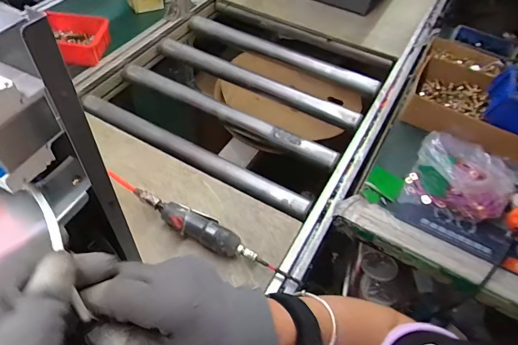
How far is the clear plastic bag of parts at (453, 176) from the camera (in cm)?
65.7
